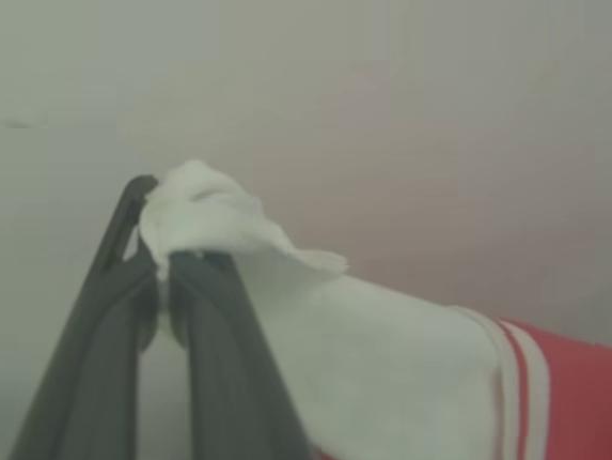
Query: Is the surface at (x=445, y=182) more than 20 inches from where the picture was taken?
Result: No
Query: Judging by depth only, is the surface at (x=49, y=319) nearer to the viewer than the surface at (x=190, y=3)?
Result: No
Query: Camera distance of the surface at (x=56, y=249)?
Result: 12.1 inches
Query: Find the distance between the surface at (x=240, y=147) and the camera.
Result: 11.5 inches
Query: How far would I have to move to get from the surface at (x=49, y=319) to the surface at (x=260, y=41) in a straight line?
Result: 9.1 inches
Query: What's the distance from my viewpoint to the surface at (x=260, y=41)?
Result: 10.3 inches
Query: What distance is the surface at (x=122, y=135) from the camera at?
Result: 10.7 inches
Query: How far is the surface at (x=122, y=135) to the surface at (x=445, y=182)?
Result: 7.6 inches
